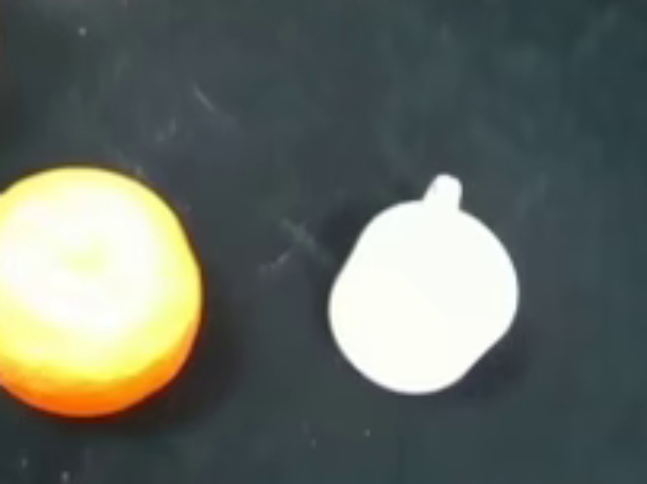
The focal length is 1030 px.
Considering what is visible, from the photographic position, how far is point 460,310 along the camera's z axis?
332 mm

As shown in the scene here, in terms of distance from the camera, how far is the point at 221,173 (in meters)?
0.382

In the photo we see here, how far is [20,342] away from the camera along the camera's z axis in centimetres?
28.3

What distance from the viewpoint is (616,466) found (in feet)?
1.186

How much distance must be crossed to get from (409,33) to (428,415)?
17.4 centimetres

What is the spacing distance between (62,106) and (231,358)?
0.116 metres

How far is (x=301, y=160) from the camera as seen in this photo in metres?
0.395

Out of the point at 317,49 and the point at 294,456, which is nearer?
the point at 294,456

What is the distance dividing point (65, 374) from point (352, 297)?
102 mm

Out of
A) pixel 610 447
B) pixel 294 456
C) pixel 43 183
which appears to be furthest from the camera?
pixel 610 447

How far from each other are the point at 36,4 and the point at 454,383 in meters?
0.215

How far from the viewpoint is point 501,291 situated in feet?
1.109

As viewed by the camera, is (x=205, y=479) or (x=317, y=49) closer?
(x=205, y=479)

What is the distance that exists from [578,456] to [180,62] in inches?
8.22

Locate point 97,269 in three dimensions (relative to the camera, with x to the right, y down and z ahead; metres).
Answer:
(-0.065, 0.008, 0.289)

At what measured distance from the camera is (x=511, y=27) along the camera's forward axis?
46.7 cm

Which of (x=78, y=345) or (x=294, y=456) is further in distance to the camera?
(x=294, y=456)

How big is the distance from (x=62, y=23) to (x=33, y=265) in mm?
147

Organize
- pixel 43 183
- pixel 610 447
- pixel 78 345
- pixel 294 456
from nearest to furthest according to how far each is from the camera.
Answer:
pixel 78 345
pixel 43 183
pixel 294 456
pixel 610 447

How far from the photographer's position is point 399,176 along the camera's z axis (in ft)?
1.325

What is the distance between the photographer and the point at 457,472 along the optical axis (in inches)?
13.53

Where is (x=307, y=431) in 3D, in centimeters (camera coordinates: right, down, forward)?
(-0.6, 6.3, 33.7)

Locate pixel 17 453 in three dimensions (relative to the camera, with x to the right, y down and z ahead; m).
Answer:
(-0.095, 0.065, 0.308)
